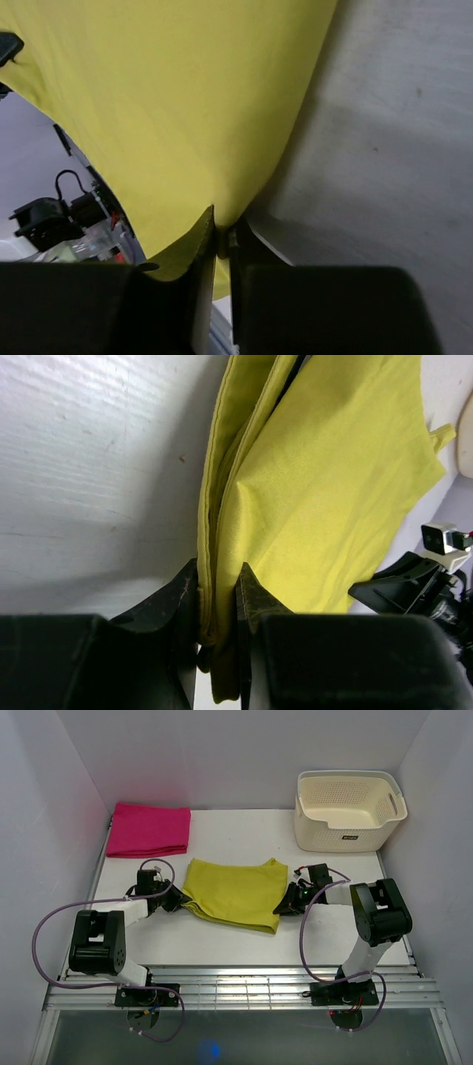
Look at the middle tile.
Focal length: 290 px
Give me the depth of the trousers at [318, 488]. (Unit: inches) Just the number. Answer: 8.1
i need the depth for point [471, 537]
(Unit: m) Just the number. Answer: 0.394
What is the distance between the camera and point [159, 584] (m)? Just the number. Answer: 0.159
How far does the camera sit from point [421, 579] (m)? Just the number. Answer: 0.379
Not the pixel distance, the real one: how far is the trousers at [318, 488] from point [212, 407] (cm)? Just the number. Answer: 10.4
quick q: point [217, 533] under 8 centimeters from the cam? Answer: no
